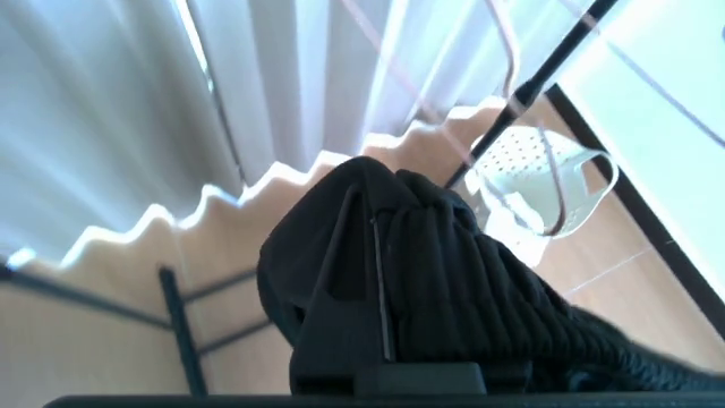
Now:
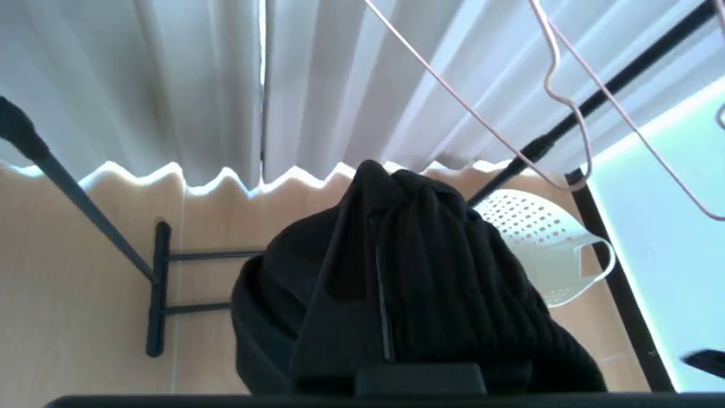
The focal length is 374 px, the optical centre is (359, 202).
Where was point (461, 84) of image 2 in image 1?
[419, 40]
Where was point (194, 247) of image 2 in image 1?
[202, 280]
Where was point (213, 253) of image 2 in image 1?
[224, 281]
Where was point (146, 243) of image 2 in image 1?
[155, 294]
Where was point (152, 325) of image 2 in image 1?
[189, 371]
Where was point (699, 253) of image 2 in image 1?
[695, 135]
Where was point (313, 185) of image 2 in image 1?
[298, 182]
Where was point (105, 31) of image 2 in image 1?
[29, 99]
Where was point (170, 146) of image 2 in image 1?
[144, 191]
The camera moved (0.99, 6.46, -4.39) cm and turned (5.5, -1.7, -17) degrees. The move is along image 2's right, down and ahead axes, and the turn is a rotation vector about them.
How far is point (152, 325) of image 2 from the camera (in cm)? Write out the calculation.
Same point in image 1: (189, 371)
Lens distortion: small
Without the rotation = (189, 371) rotated by (-5.5, 1.7, 17) degrees = (147, 354)
Shift in y = 354 − 325 = 29 px
Pixels from centre = 354 − 202 = 152 px
Depth = (focal length × move down − pixels from centre × move ahead) / shift = (374 × 6.46 − 152 × (-4.39)) / 29 = (2416.04 − (-667.28)) / 29 = 3083.32 / 29 = 106.3 cm
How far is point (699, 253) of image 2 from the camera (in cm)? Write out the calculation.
Same point in image 1: (695, 135)
Lens distortion: small
Without the rotation = (695, 135) rotated by (-5.5, 1.7, 17) degrees = (715, 275)
Shift in y = 275 − 253 = 22 px
Pixels from centre = 275 − 202 = 73 px
Depth = (focal length × move down − pixels from centre × move ahead) / shift = (374 × 6.46 − 73 × (-4.39)) / 22 = (2416.04 − (-320.47)) / 22 = 2736.51 / 22 = 124.4 cm
